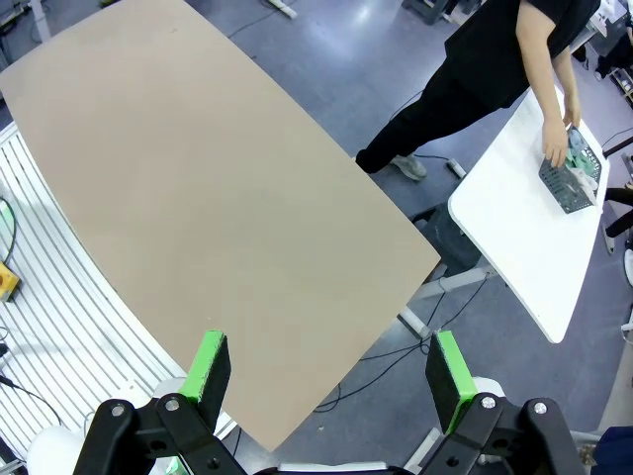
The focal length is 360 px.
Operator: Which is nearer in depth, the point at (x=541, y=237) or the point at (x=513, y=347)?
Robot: The point at (x=541, y=237).
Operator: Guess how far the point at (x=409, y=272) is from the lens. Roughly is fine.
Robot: Around 82 centimeters.
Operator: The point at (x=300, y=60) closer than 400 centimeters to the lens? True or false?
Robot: True.
